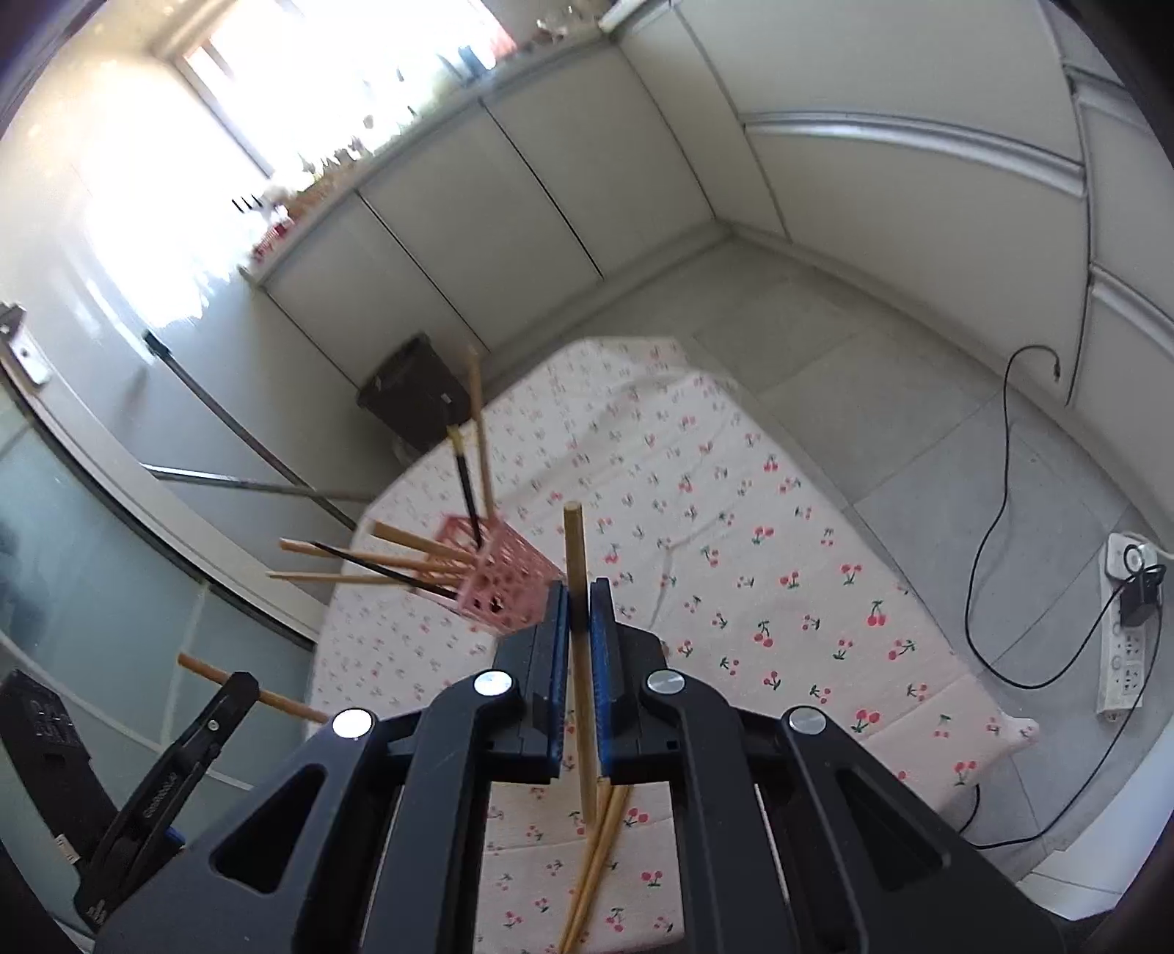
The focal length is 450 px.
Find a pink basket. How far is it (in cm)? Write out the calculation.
Pixel: (503, 594)
Opposite edges: (468, 617), (512, 530)
Apparent size = sqrt((512 - 468)^2 + (617 - 530)^2) = 97 px
Real size ≈ 7.0 cm
Depth = focal length * real size / apparent size = 450 * 7.0 / 97 = 32.5 cm
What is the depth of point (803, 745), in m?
0.06
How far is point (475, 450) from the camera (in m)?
0.60
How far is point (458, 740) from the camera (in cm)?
6.5
